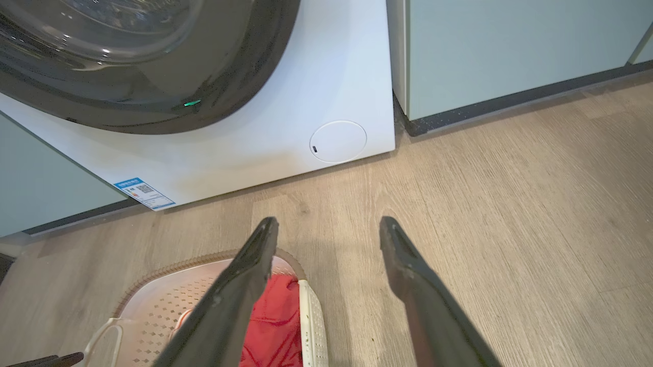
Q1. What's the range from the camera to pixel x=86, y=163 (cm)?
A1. Somewhere near 46.6 cm.

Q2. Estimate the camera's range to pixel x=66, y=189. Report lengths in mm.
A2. Looks like 542 mm.

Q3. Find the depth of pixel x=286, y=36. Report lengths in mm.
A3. Its depth is about 284 mm.

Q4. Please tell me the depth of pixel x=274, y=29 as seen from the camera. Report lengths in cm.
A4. Pixel x=274, y=29 sits about 27.8 cm away.

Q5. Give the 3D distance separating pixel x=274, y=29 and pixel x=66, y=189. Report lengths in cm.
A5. Roughly 61.4 cm in a straight line.

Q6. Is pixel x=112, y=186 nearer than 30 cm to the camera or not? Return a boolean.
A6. false

